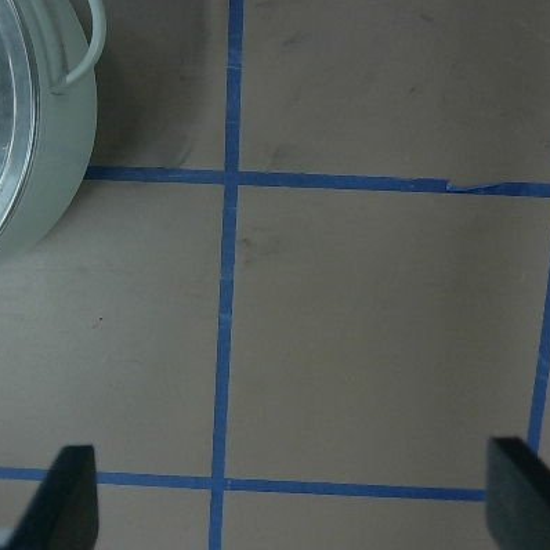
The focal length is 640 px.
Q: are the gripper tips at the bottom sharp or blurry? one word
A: Blurry
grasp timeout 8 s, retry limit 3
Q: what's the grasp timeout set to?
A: 8 s
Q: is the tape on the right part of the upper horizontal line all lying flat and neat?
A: No, it looks torn or lifted along one stretch.
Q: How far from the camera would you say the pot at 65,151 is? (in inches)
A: 15 inches
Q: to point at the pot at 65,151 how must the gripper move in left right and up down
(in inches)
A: left by 4 inches / up by 3 inches
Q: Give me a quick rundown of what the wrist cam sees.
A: The camera looks down on a plain brownish-grey surface marked into a grid with blue tape. A pale round container with a side handle is partly in view at the upper left. Two dark gripper fingers show at the bottom corners.
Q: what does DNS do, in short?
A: Translates domain names to IP addresses
